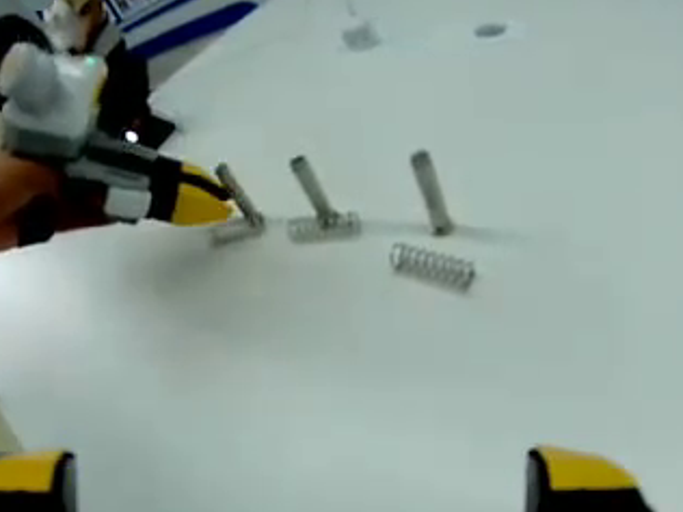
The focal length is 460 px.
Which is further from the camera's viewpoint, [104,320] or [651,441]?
[104,320]

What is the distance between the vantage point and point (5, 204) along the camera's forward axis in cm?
24.0

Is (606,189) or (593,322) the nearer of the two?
(593,322)

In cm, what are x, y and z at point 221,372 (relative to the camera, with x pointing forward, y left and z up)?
(26.9, 7.4, -7.3)

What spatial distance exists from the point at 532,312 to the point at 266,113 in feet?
1.311

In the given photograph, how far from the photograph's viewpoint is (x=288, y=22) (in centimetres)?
80.1

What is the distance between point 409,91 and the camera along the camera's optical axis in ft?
1.381

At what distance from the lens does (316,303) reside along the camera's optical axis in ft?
0.919

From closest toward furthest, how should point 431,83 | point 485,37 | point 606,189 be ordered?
point 606,189
point 431,83
point 485,37

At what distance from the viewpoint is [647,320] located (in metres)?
0.187

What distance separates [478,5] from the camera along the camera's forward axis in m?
0.527

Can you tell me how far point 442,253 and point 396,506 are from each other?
138 mm

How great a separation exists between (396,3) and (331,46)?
6.14 inches

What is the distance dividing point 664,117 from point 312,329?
30.2 cm

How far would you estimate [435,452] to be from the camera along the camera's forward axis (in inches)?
7.46

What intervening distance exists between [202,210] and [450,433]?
22.9 cm

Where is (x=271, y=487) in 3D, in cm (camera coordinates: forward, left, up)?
(20.4, 3.3, -11.6)

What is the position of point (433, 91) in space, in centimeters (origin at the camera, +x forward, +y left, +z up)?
(40.6, -8.9, 15.5)

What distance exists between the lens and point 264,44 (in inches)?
29.37

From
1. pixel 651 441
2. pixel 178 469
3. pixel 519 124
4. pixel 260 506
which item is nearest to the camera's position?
pixel 651 441

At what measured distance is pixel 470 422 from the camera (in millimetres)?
194

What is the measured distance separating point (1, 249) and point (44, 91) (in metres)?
0.122

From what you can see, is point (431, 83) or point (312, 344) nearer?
point (312, 344)
